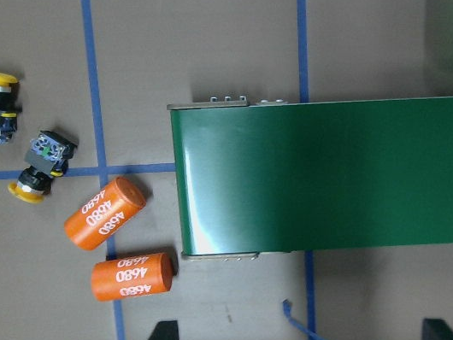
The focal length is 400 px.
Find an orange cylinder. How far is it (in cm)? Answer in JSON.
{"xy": [120, 201], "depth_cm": 42.6}
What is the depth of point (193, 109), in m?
0.386
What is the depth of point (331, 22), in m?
0.444
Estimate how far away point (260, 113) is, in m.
0.385
